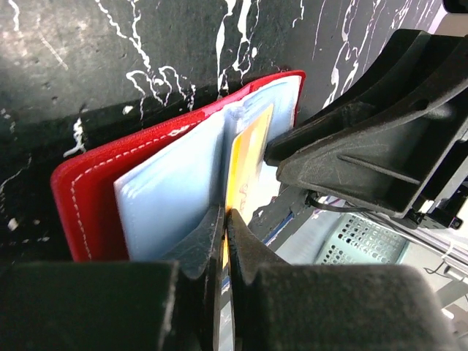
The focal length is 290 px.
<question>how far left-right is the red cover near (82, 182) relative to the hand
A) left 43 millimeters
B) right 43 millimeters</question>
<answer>A</answer>
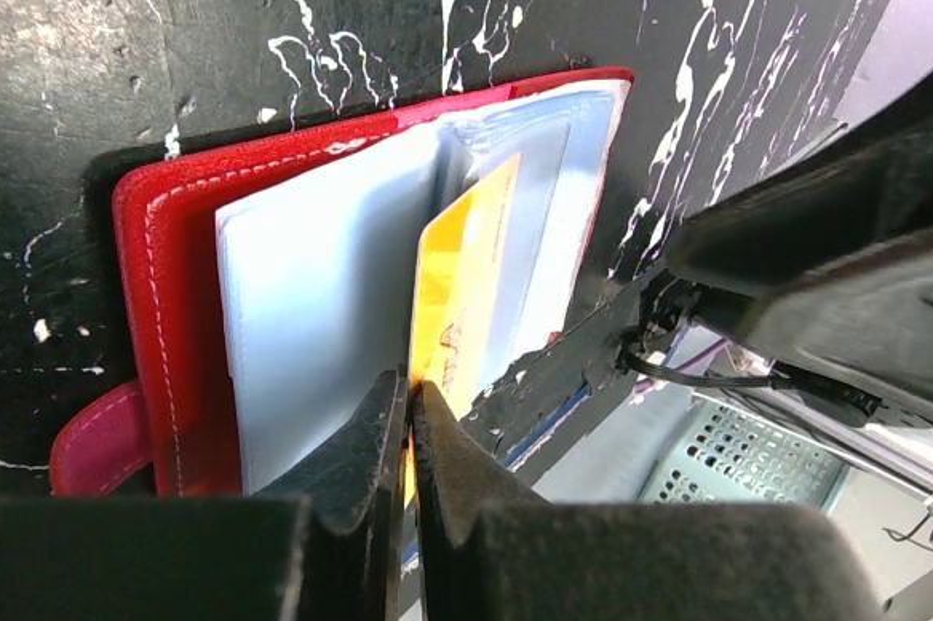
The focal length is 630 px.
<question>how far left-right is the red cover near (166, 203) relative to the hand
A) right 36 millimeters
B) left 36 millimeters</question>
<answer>B</answer>
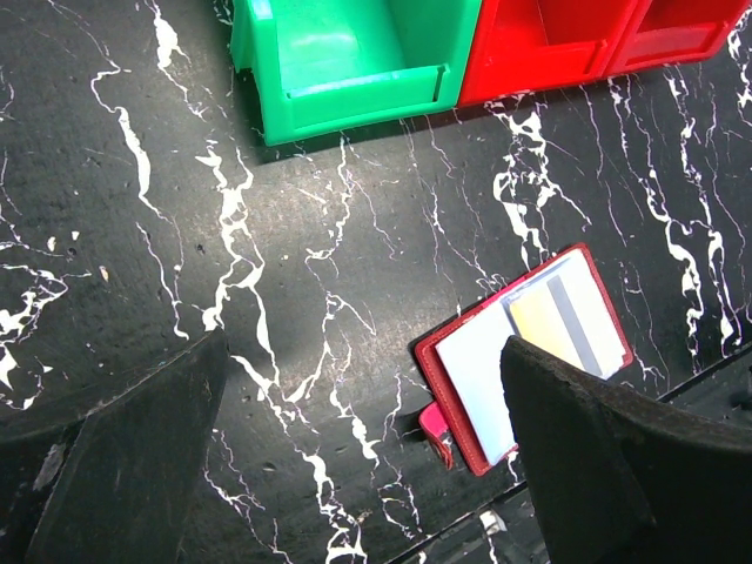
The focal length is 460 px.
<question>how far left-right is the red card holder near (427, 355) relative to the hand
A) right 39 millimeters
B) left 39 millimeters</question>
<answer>A</answer>
